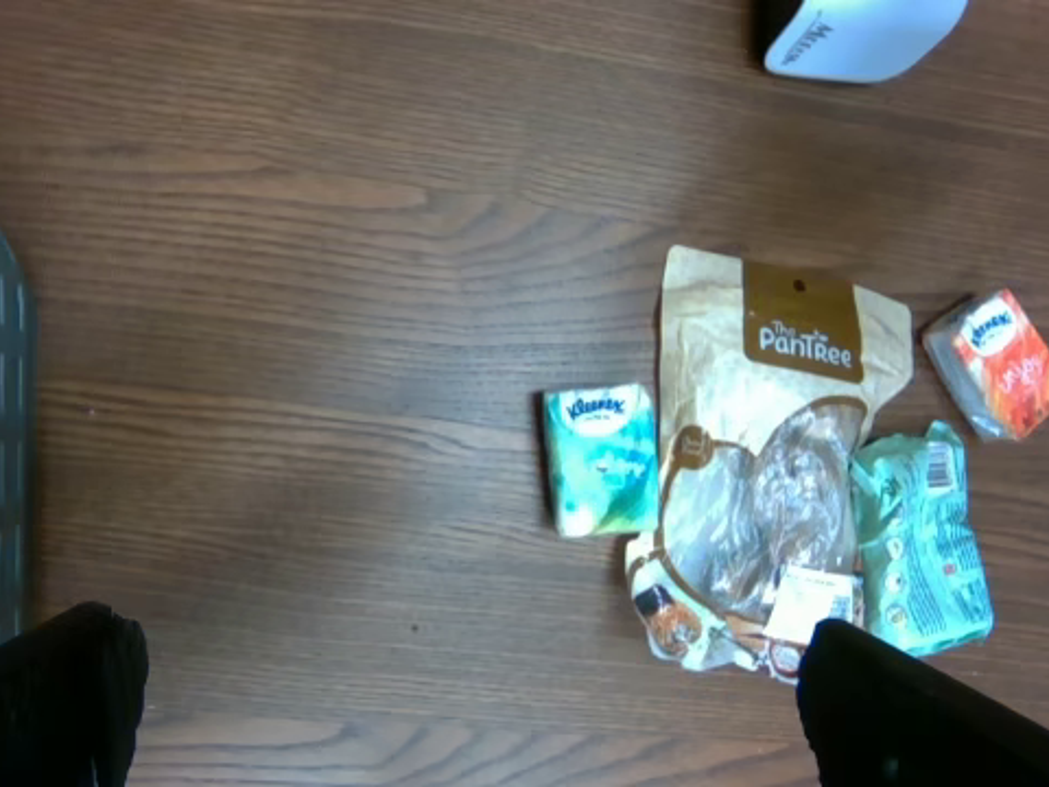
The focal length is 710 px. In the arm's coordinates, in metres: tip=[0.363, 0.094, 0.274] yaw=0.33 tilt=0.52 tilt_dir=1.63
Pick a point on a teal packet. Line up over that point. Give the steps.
Teal packet: at (929, 613)
Where the gripper would land: (380, 482)
Error right in the picture ≈ 0.300 m
Error up in the picture ≈ -0.070 m
Picture right, in the arm's axes = (cos(yaw), sin(yaw)) = (cos(0.33), sin(0.33)) = (0.946, 0.324)
Picture up, in the arm's axes = (-sin(yaw), cos(yaw)) = (-0.324, 0.946)
Move = error right · picture right + error up · picture up = 0.300 · (0.946, 0.324) + (-0.070) · (-0.324, 0.946) = (0.306, 0.031) m
Target = tip + move = (0.363, 0.094) + (0.306, 0.031) = (0.669, 0.125) m
Length of the move = √(0.306² + 0.031²) = 0.308 m
Already lined up (within 0.02 m)? 0.308 ≥ 0.02, so no
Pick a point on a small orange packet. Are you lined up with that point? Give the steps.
Small orange packet: at (988, 350)
Where the gripper would land: (380, 482)
Error right in the picture ≈ 0.342 m
Error up in the picture ≈ 0.075 m
Picture right, in the arm's axes = (cos(yaw), sin(yaw)) = (cos(0.33), sin(0.33)) = (0.946, 0.324)
Picture up, in the arm's axes = (-sin(yaw), cos(yaw)) = (-0.324, 0.946)
Move = error right · picture right + error up · picture up = 0.342 · (0.946, 0.324) + 0.075 · (-0.324, 0.946) = (0.299, 0.182) m
Target = tip + move = (0.363, 0.094) + (0.299, 0.182) = (0.662, 0.276) m
Length of the move = √(0.299² + 0.182²) = 0.350 m
Lined up (within 0.02 m)? 0.350 ≥ 0.02, so no
